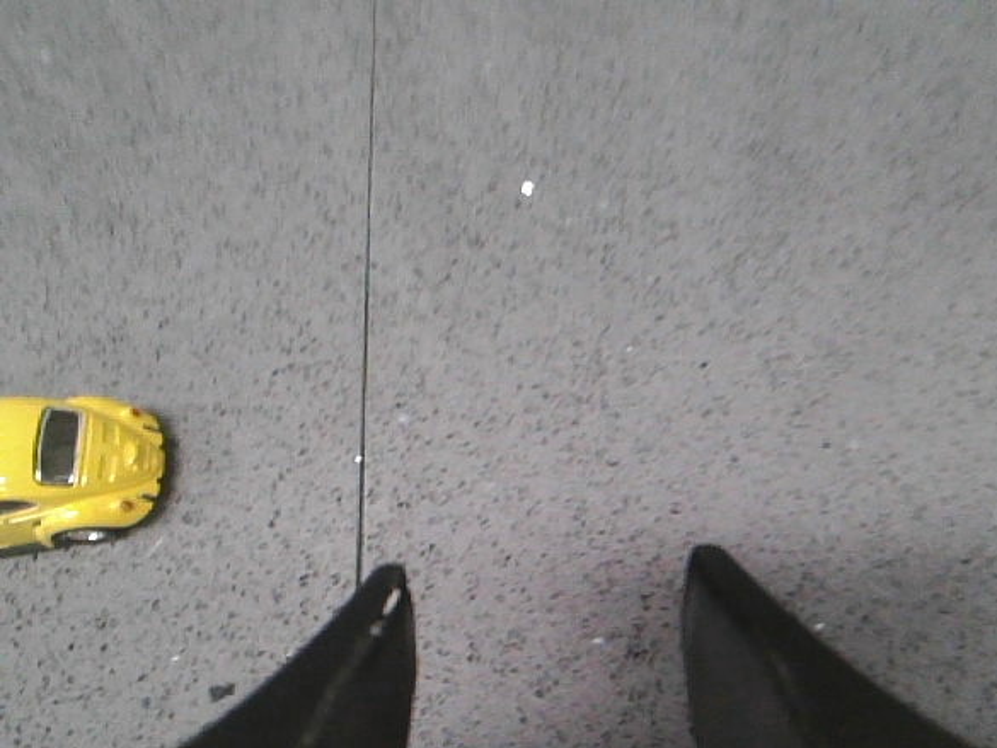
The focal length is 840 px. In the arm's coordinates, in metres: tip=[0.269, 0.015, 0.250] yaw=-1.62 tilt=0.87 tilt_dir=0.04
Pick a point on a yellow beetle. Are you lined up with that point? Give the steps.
Yellow beetle: pixel (80, 459)
Going straight down, the gripper lands at: (614, 741)
Gap right in the image ~ -0.157 m
Gap up in the image ~ 0.080 m
Image right, in the arm's axes = (cos(yaw), sin(yaw)) = (cos(-1.62), sin(-1.62)) = (-0.049, -0.999)
Image up, in the arm's axes = (-sin(yaw), cos(yaw)) = (0.999, -0.049)
Move = gap right * image right + gap up * image up = -0.157 * (-0.049, -0.999) + 0.080 * (0.999, -0.049) = (0.088, 0.153) m
Goal = tip + move = (0.269, 0.015) + (0.088, 0.153) = (0.357, 0.168) m
Length of the move = sqrt(0.088**2 + 0.153**2) = 0.177 m
Lined up (within 0.02 m)? 0.177 >= 0.02, so no
